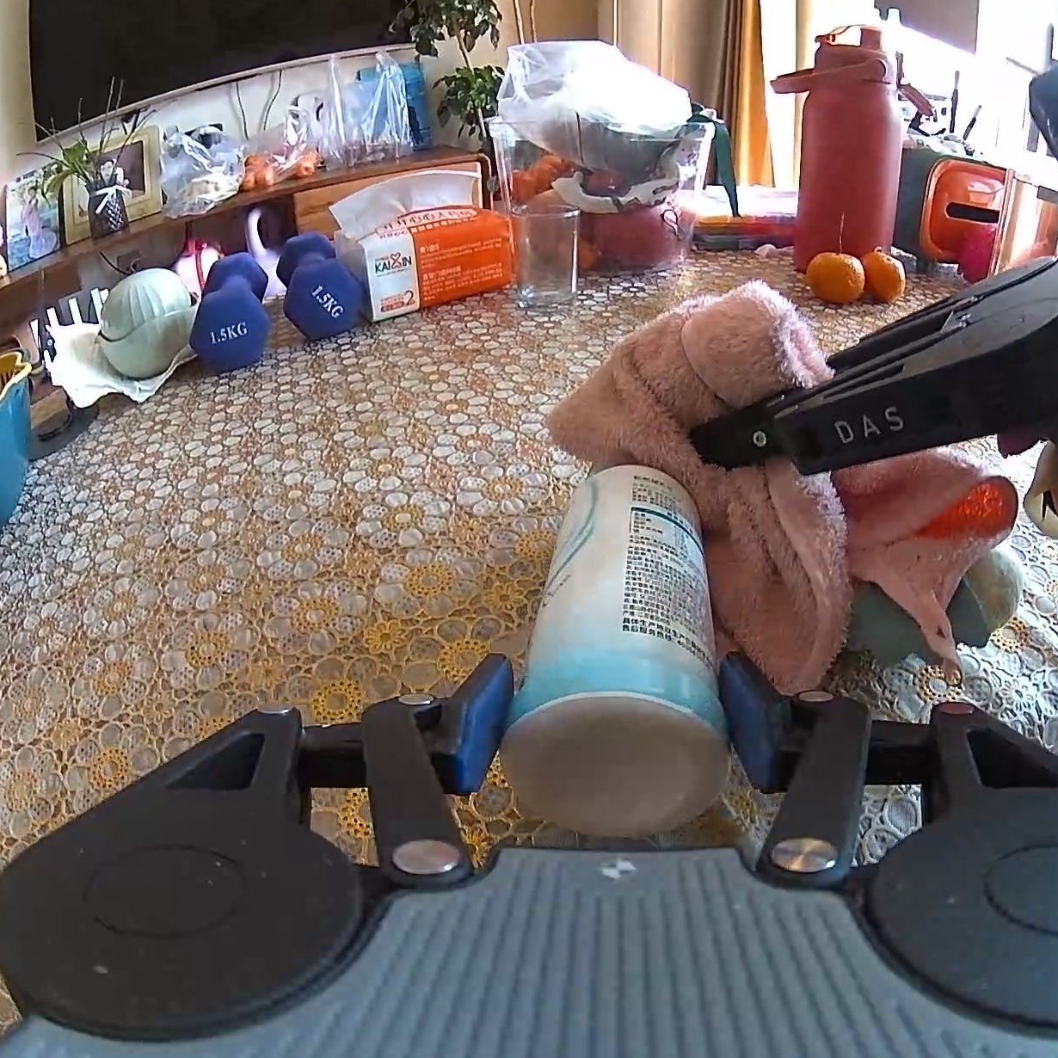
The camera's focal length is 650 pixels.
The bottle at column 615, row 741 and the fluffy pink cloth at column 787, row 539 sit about 9.9 cm from each other.
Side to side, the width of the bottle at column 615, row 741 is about 4.0 cm.
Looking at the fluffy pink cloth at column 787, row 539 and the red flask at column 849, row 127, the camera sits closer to the fluffy pink cloth.
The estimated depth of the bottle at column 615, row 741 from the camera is 11.1 cm.
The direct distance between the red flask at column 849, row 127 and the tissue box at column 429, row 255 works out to 38.9 cm.
